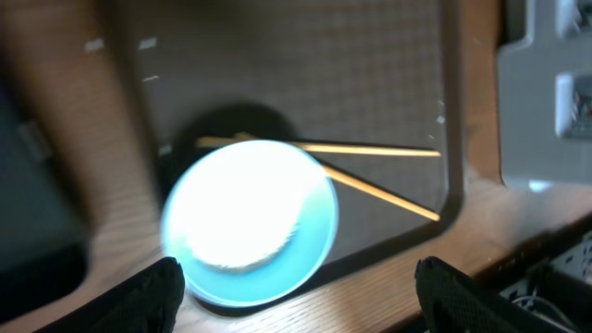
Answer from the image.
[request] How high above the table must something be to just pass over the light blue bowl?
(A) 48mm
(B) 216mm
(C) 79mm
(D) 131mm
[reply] A
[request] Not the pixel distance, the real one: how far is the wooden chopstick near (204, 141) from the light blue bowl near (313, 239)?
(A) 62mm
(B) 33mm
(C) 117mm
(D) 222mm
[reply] C
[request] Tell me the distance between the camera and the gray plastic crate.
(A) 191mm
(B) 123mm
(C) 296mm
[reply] C
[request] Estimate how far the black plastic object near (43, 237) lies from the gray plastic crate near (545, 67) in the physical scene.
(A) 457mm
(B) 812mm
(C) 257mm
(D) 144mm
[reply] A
